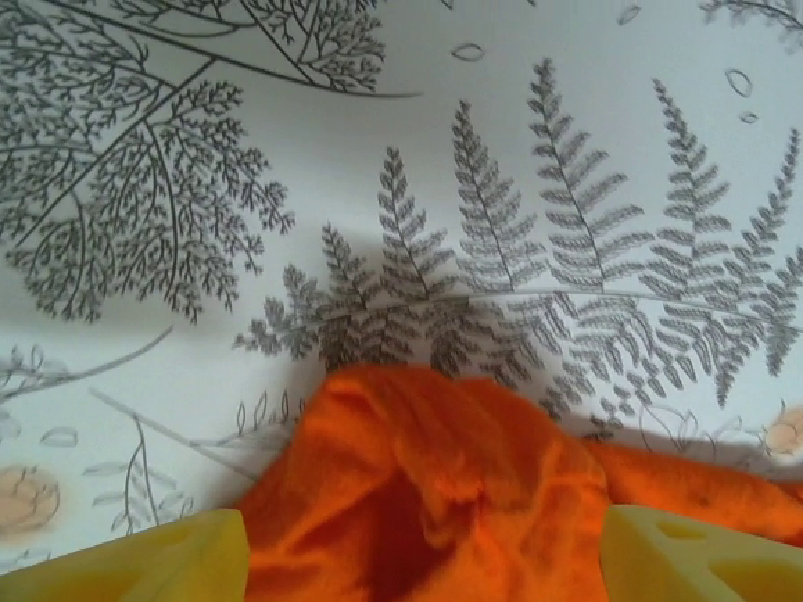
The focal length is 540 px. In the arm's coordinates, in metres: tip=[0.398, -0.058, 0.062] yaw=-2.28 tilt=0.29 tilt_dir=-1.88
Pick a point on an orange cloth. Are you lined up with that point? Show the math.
Orange cloth: pixel (423, 526)
Going straight down, the gripper lands at: (413, 504)
Gap right in the image ≈ 0.002 m
Gap up in the image ≈ -0.006 m
Image right, in the arm's axes = (cos(yaw), sin(yaw)) = (cos(-2.28), sin(-2.28)) = (-0.651, -0.759)
Image up, in the arm's axes = (-sin(yaw), cos(yaw)) = (0.759, -0.651)
Move = gap right × image right + gap up × image up = 0.002 × (-0.651, -0.759) + (-0.006) × (0.759, -0.651) = (-0.006, 0.002) m
Target = tip + move = (0.398, -0.058) + (-0.006, 0.002) = (0.392, -0.056) m
Length of the move = √((-0.006)² + 0.002²) = 0.006 m
Lined up (within 0.02 m)? 0.006 < 0.02, so yes
